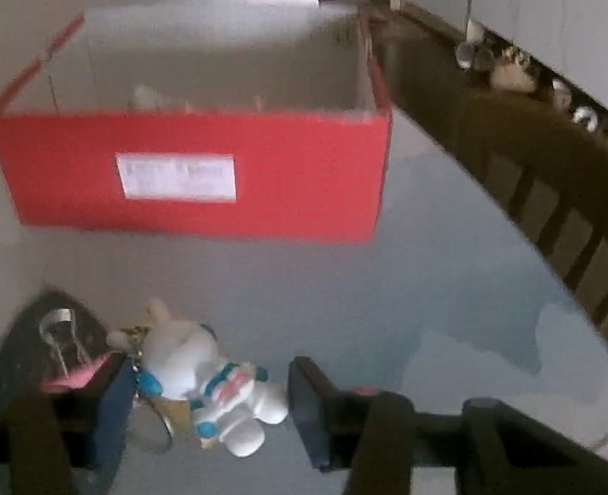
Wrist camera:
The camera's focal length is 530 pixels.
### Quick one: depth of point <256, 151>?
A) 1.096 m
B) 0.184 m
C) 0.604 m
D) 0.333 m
D

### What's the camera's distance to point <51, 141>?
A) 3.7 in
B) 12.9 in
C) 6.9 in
B

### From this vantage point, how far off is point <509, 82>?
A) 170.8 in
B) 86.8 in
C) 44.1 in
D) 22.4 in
B

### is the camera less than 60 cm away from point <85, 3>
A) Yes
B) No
B

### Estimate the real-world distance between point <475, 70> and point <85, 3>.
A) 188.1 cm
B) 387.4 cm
A

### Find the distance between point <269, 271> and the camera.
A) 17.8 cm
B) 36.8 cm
B

